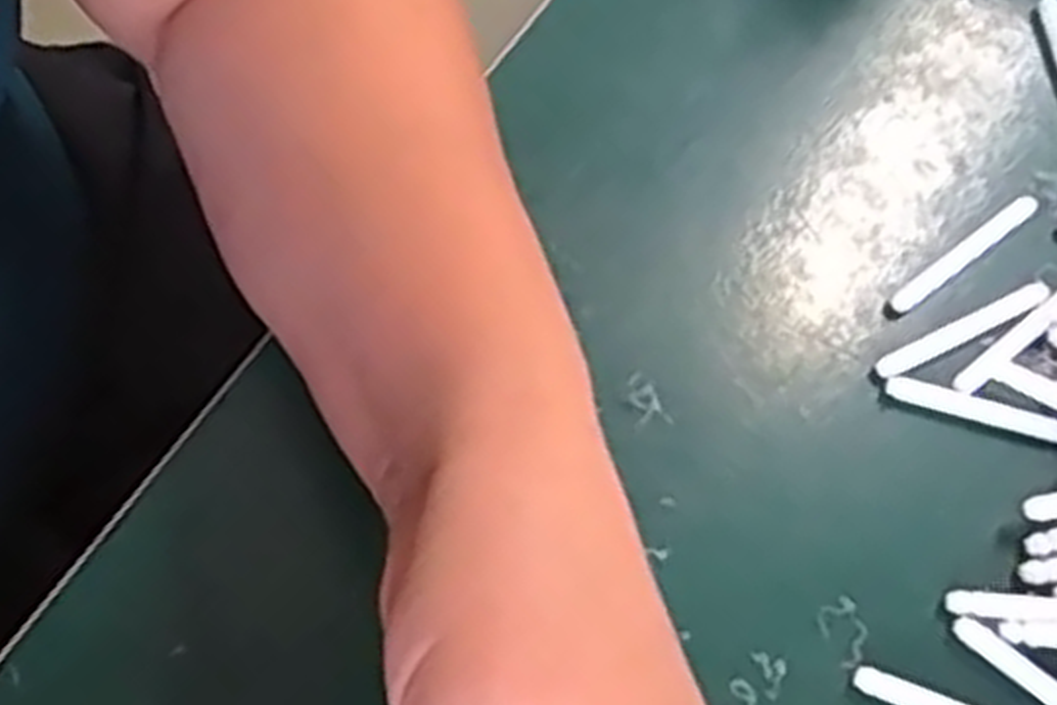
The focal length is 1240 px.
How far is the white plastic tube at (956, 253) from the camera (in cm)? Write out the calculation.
Edges: (889, 312), (1036, 198)
Actual size ~ 5.6 cm
Apparent size = sqrt((1036 - 889)**2 + (312 - 198)**2) = 186 px
Depth = focal length * actual size / apparent size = 1240 * 5.6 / 186 = 37.3 cm
